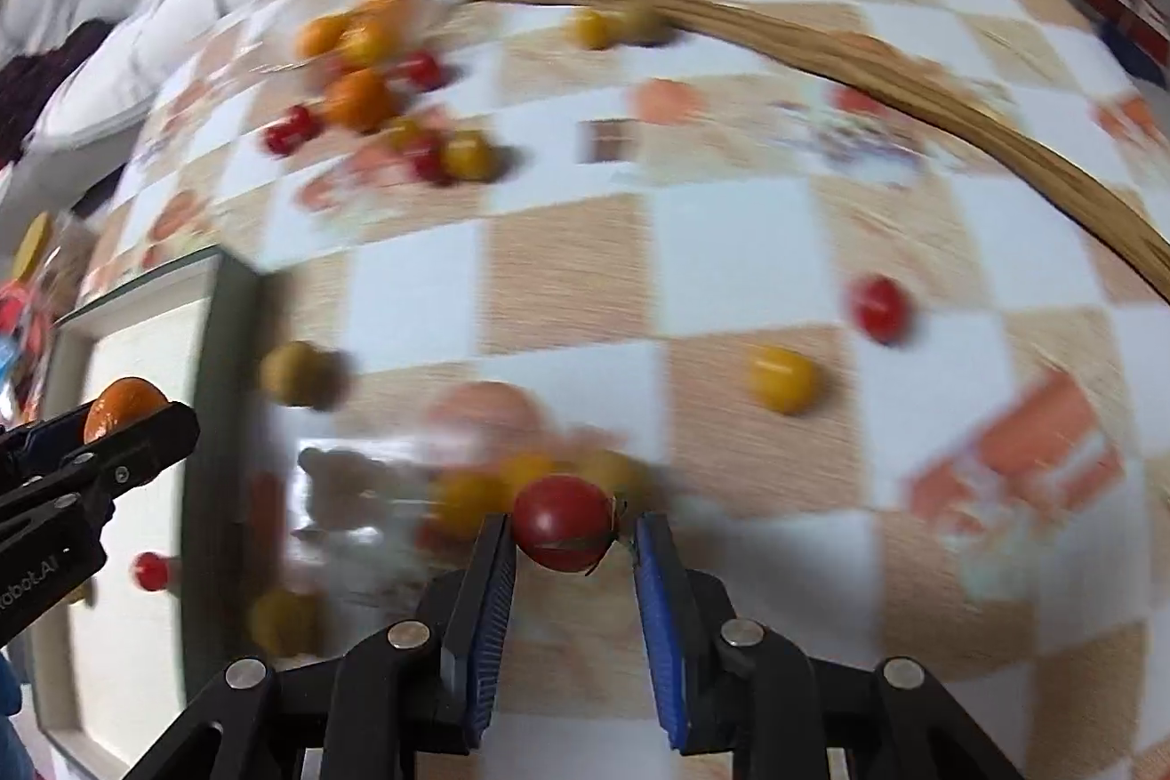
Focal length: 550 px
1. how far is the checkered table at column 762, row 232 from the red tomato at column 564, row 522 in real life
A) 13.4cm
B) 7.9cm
A
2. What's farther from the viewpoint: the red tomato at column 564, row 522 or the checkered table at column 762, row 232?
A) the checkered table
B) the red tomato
A
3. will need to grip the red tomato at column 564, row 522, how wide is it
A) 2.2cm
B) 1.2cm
A
